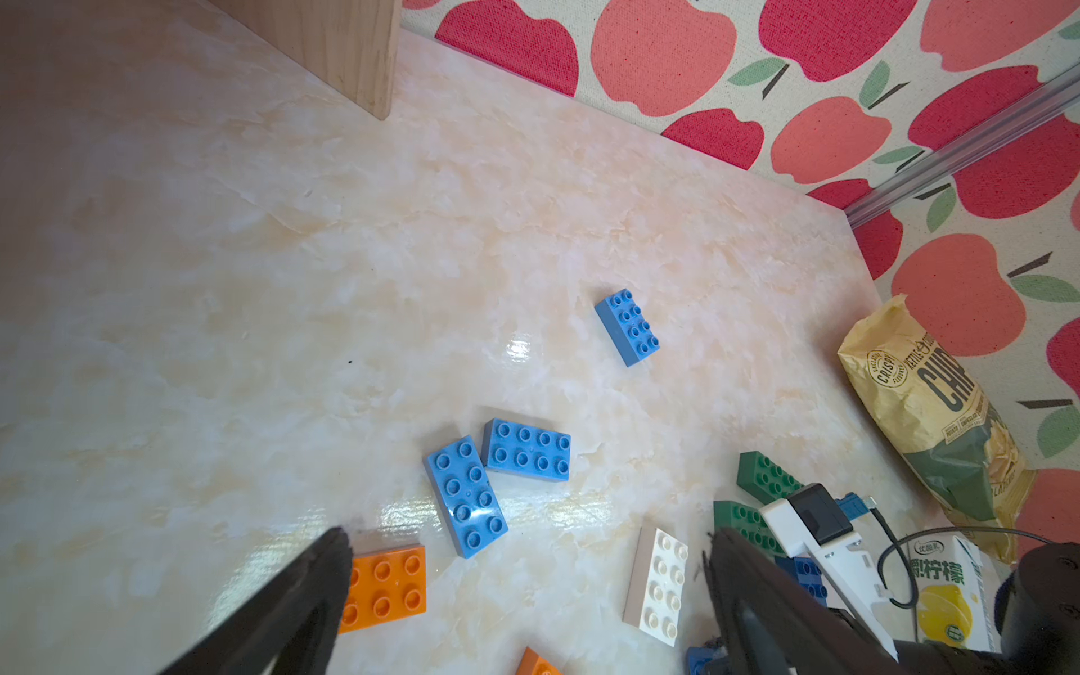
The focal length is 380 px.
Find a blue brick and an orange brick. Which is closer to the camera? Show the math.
Blue brick: at (470, 512), depth ≈ 23.9 cm
Orange brick: at (388, 584), depth ≈ 21.2 cm
Comparison: 21.2 < 23.9
Closer: orange brick
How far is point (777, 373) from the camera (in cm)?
45.0
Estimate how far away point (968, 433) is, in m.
0.431
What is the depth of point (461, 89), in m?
0.407
